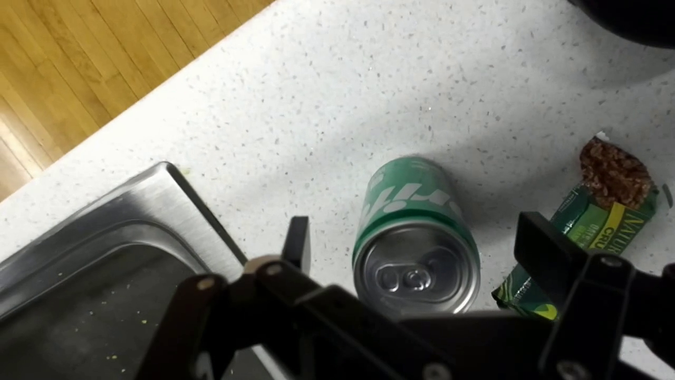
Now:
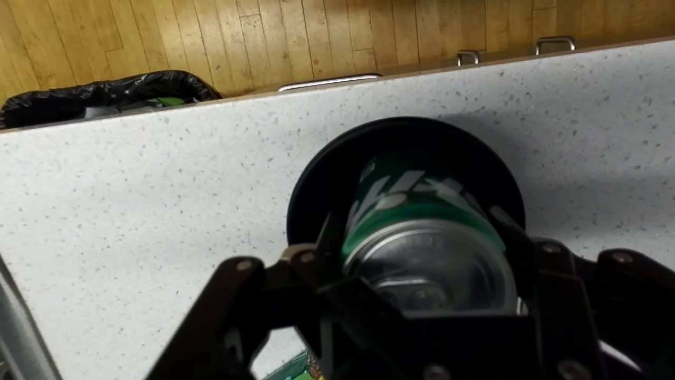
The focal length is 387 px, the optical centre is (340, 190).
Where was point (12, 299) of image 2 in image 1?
hidden
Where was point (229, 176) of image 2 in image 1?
[439, 15]
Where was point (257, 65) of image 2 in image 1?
hidden
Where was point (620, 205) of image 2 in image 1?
out of view
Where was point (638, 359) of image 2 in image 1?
on the gripper
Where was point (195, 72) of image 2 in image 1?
hidden
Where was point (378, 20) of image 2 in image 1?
out of view
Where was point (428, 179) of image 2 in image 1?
moved
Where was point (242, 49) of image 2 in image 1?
hidden
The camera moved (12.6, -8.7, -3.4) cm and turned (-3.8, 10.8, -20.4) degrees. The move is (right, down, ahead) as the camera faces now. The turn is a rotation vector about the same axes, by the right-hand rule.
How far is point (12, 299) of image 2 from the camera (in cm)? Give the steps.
Same point in image 1: hidden, so can't triangulate
Depth ≈ 31.2 cm
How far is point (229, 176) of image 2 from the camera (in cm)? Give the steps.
Same point in image 1: (439, 15)
Lens distortion: small
With the camera's turn undone = (439, 15) rotated by (3.8, -10.8, 20.4) degrees = (425, 25)
Shift in x = 425 - 229 = 196 px
Pixels from centre = 425 - 340 = 85 px
Depth = (focal length · move right - pixels from centre · move ahead) / shift = (387 · 12.6 - 85 · (-3.4)) / 196 = (4876.2 - (-289)) / 196 = 5165.2 / 196 = 26.4 cm
